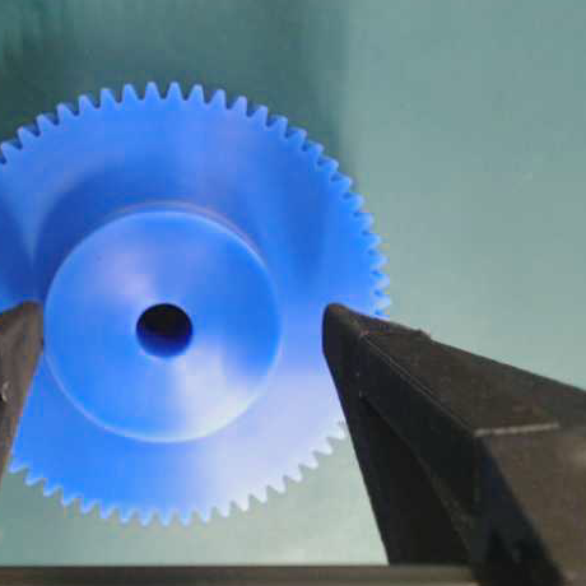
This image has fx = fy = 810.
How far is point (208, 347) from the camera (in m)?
0.175
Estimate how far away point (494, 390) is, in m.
0.110
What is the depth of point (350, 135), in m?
0.188
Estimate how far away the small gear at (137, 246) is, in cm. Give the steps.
True size ≈ 9.8 cm
Edges: (60, 105), (269, 485)
Size in the image = sqrt((269 - 60)^2 + (485 - 105)^2) = 434 px
Depth = focal length * true size / size in the image = 810 * 9.8 / 434 = 18.3 cm
